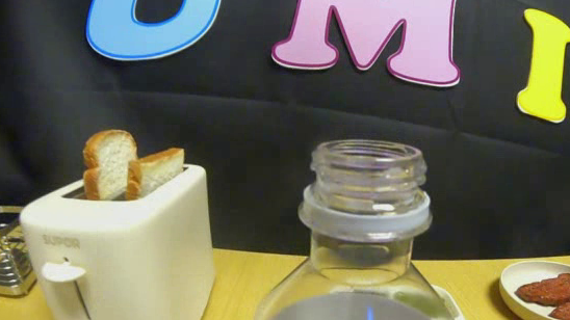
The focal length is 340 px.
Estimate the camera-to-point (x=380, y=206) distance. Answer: 2.9 inches
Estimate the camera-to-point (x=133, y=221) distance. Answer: 8.3 inches
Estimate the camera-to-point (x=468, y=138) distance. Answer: 23.8 inches
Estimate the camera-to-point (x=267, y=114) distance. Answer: 23.0 inches
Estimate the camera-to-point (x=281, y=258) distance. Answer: 19.3 inches
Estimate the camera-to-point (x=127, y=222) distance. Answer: 8.1 inches
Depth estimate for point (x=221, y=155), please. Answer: 23.2 inches
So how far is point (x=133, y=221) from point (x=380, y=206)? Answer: 7.5 inches
